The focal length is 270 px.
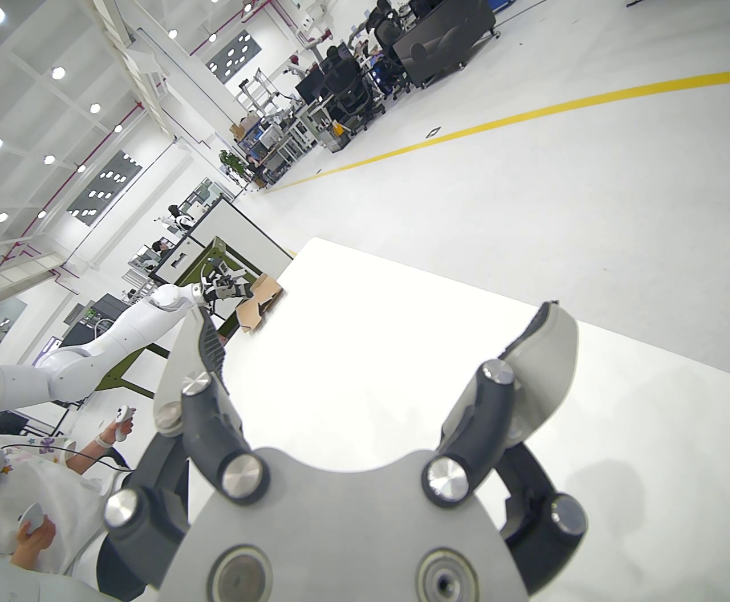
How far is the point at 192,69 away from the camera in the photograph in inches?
162.68

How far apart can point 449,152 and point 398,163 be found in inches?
21.23

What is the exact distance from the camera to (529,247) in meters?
1.055

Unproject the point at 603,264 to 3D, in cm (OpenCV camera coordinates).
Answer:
(78.5, -5.0, 82.6)

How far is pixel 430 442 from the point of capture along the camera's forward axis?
10.19 inches

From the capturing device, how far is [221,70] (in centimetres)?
499.0

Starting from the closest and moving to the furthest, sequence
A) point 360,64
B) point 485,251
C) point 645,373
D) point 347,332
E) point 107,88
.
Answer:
point 645,373, point 347,332, point 485,251, point 360,64, point 107,88

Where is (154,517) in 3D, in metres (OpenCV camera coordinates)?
(-0.045, 0.052, 0.052)

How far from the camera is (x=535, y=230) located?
1.085 meters

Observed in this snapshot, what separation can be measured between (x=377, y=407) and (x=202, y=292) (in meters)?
0.675

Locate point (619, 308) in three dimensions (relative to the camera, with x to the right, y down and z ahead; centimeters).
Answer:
(74.6, 8.3, 72.5)

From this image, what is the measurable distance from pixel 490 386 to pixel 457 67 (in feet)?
13.080

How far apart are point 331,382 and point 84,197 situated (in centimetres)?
665.2

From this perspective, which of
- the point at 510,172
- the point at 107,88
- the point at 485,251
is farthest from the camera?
the point at 107,88

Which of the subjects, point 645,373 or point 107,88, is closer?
point 645,373

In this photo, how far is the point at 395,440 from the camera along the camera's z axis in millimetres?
285

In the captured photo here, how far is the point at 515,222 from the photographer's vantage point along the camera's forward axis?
3.881 ft

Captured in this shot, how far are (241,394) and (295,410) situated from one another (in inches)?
8.38

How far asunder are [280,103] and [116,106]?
10.416 feet

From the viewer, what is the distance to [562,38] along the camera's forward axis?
1908 millimetres

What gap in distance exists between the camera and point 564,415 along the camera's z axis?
0.200m

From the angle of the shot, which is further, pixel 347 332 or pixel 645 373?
pixel 347 332
